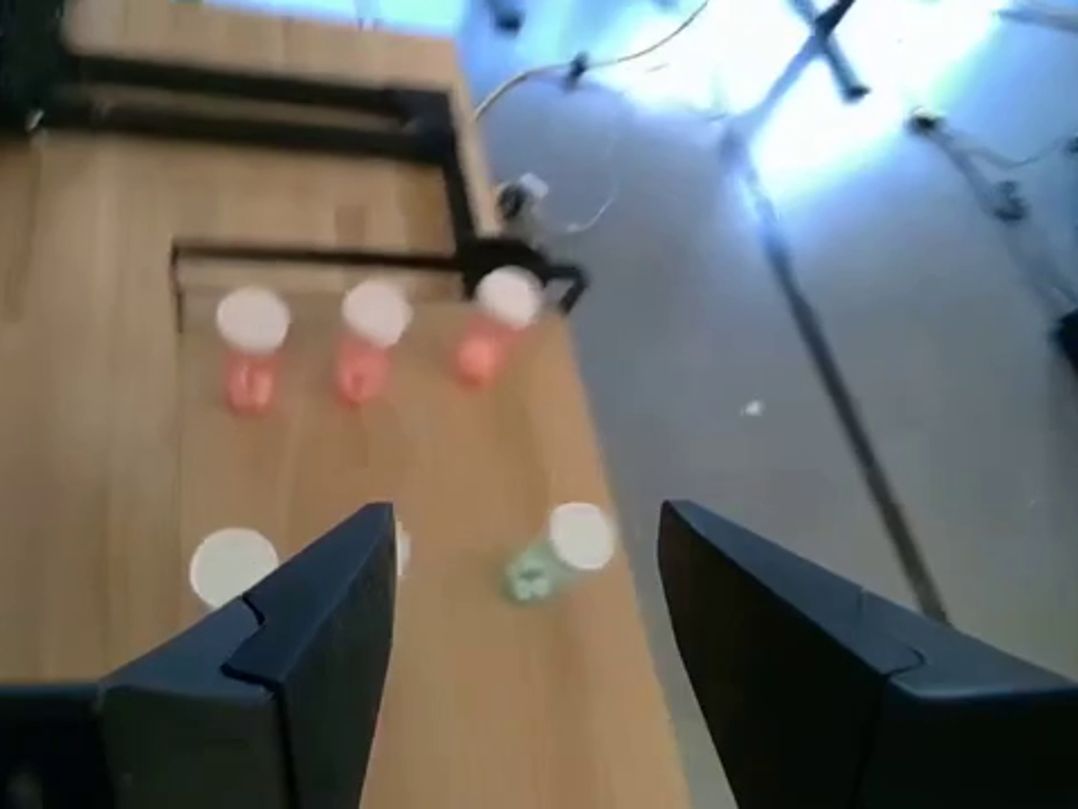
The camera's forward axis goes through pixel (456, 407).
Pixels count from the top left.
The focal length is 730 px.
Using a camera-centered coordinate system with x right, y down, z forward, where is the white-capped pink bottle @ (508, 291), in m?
(0.017, -0.050, 0.320)
